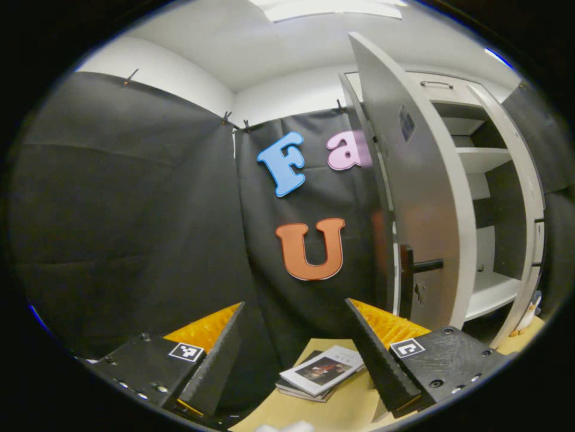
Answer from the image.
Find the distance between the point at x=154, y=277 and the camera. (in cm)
47.6 cm.
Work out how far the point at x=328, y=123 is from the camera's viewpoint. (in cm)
87.7 cm.
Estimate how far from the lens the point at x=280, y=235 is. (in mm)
912 mm.
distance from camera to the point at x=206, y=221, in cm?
71.2 cm.
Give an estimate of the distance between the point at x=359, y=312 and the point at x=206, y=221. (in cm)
70.6 cm.
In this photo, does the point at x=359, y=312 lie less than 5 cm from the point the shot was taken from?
No.
